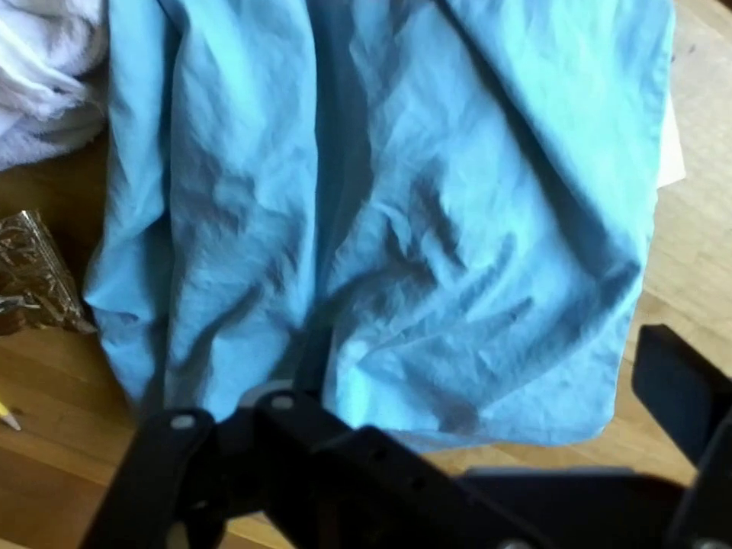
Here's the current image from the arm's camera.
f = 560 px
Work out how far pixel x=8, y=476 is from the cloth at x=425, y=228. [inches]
About 14.5 in.

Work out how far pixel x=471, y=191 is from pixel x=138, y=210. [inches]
About 6.6 in.

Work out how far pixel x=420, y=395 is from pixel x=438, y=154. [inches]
About 6.4 in.

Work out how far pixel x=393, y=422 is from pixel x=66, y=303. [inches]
About 8.4 in.

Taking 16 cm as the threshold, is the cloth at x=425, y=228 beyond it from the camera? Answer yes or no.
yes

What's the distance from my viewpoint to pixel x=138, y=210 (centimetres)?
Its depth is about 29.0 cm.

